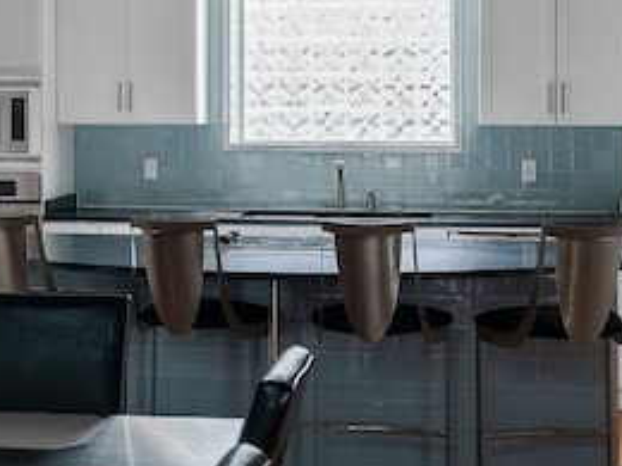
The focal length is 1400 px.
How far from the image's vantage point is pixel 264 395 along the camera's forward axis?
7.60 feet

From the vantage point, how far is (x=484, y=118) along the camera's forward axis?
6768 mm

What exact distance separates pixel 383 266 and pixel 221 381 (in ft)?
3.12

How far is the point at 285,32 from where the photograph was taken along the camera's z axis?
7.34m

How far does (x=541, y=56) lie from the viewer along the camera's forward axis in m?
6.70

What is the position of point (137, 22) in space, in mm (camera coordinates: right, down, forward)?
(-852, -1035, 6823)

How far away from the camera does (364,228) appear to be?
163 inches

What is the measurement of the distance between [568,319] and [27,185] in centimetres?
325

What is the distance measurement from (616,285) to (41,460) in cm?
226

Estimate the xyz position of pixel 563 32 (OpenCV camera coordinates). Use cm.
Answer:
(118, -95, 668)

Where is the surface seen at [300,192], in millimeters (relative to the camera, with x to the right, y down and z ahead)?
(-57, -212, 7308)

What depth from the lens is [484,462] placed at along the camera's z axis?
484cm

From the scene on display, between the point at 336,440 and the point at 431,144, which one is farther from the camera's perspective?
the point at 431,144

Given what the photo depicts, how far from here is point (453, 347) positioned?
4.82 m

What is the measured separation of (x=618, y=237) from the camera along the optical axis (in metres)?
4.21

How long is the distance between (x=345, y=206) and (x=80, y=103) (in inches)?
56.2

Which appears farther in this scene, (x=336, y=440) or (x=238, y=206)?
(x=238, y=206)

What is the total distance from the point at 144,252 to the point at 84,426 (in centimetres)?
147

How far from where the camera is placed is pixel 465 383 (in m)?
4.84

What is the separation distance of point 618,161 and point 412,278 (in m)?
2.93
